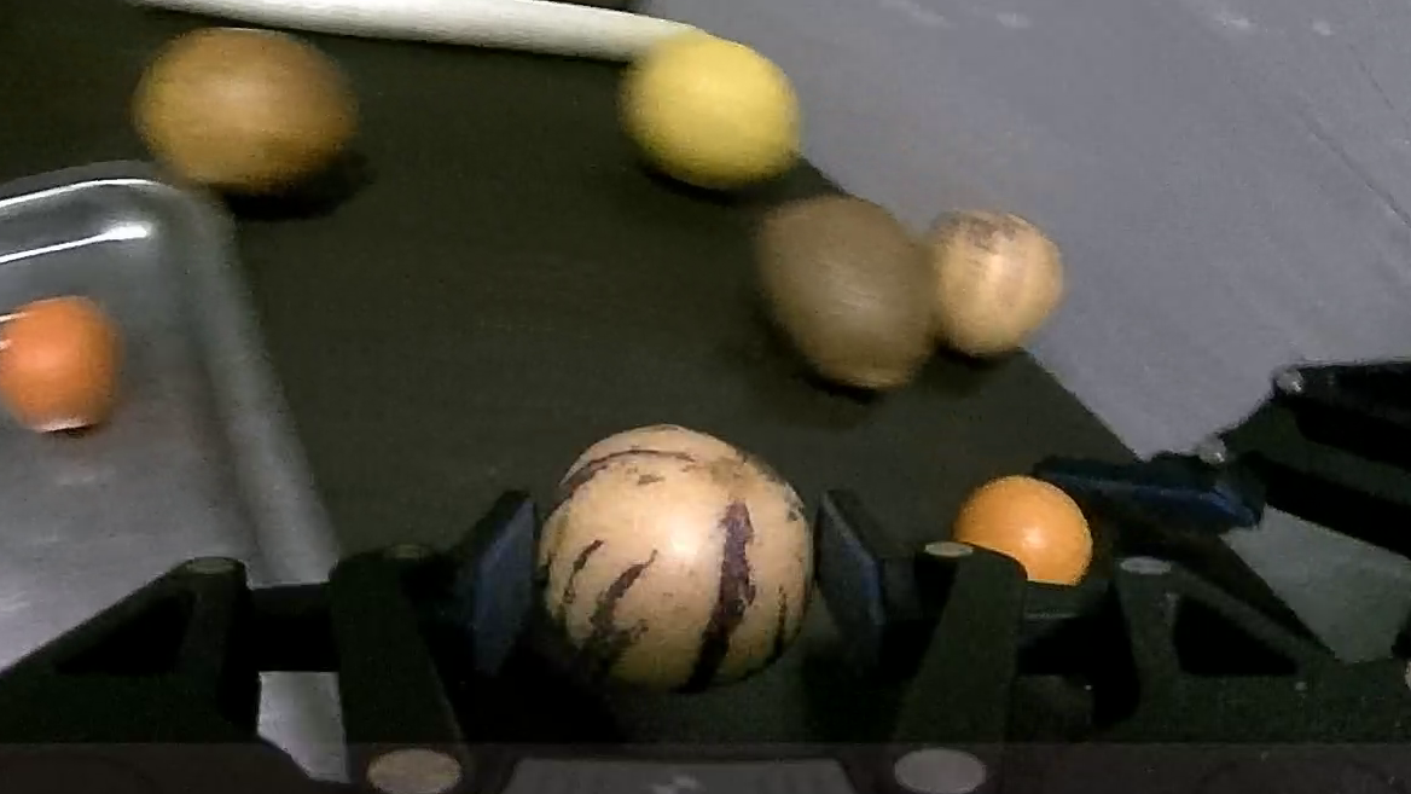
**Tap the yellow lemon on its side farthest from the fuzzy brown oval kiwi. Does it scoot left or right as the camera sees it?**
left

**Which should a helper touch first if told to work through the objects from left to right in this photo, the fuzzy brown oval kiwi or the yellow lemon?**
the fuzzy brown oval kiwi

